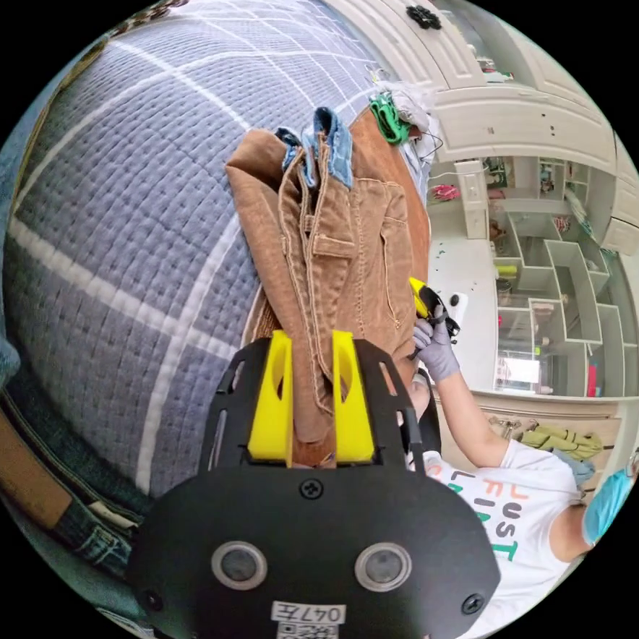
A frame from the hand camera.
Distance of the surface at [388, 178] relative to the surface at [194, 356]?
Around 77.1 centimeters.
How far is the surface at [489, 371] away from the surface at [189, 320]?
Just about 228.6 centimeters.
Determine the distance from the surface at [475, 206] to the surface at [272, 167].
Just about 250.0 centimeters.
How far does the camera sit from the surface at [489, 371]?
Roughly 152.3 centimeters.
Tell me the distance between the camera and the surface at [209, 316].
It's roughly 17.8 centimeters from the lens.
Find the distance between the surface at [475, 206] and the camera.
Estimated at 163.3 centimeters.
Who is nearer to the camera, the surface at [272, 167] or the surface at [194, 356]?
Should be the surface at [194, 356].
